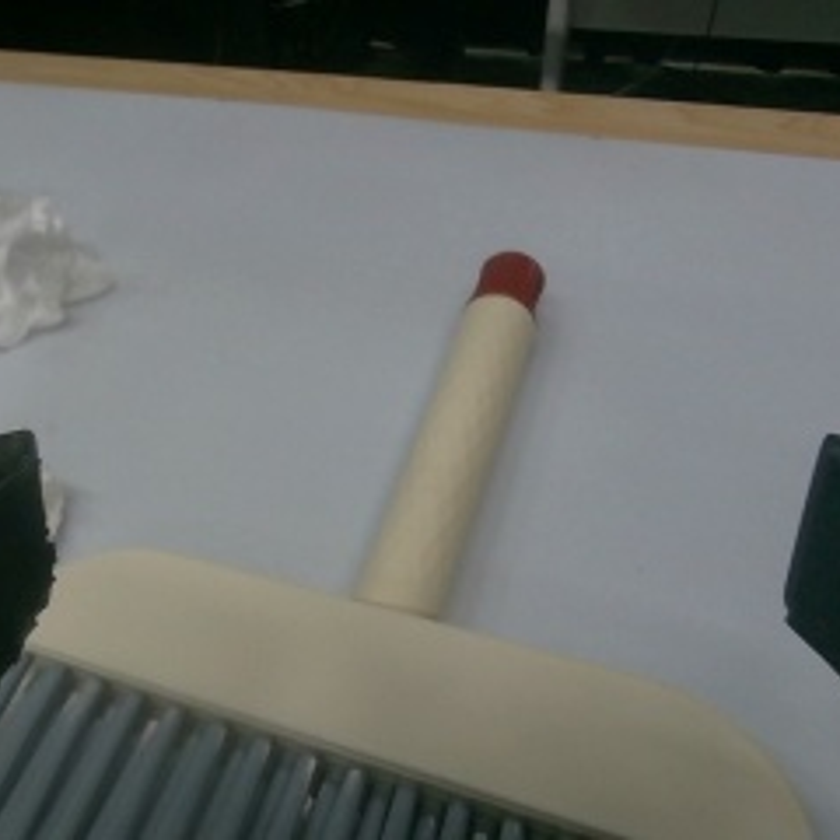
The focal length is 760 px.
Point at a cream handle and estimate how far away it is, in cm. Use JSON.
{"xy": [439, 484], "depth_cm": 19.7}
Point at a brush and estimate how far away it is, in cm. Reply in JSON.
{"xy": [229, 705], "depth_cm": 15.0}
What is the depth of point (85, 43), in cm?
147.5
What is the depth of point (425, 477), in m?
0.198
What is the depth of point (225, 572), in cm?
17.1
